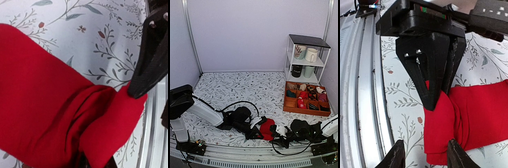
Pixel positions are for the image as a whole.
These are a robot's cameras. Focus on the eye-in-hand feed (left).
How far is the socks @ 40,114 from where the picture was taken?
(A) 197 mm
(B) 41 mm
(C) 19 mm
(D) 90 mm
(D) 90 mm
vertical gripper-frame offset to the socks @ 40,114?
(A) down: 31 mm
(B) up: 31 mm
(B) up: 31 mm
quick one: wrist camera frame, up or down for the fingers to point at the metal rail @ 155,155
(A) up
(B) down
(B) down
